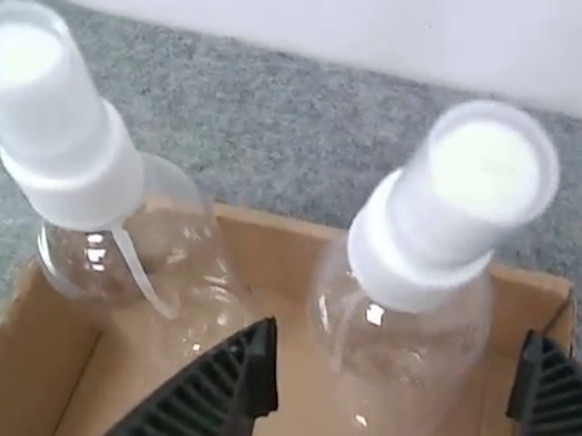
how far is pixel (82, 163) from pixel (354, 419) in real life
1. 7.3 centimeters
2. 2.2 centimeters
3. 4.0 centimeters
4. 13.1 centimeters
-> 4.
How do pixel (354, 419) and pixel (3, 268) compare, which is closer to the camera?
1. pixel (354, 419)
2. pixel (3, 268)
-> 1.
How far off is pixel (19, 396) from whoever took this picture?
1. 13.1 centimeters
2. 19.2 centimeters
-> 2.
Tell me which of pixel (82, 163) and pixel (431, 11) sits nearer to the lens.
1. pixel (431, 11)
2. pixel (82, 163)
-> 2.
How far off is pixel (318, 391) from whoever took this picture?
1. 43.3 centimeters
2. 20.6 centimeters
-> 2.
